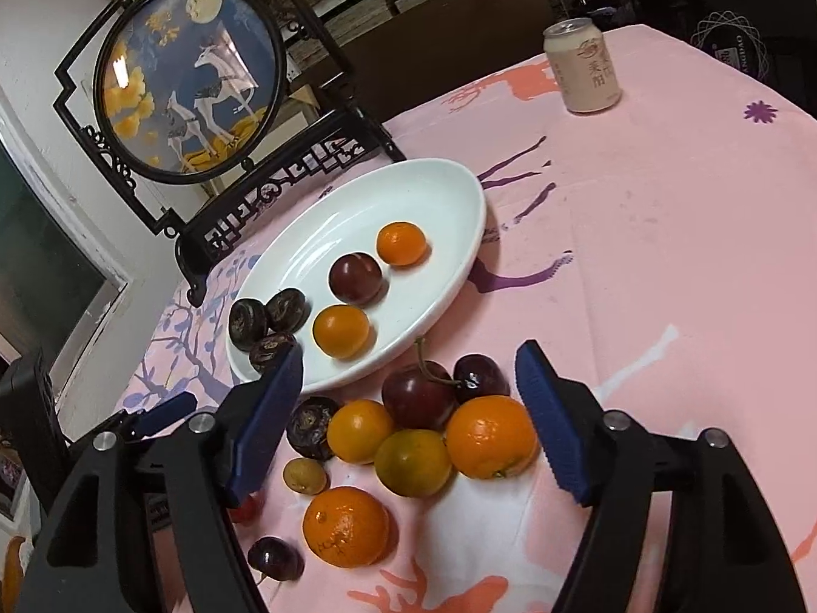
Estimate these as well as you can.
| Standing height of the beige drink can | 82 millimeters |
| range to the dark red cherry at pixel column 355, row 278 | 266 millimeters |
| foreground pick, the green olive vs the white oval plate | the green olive |
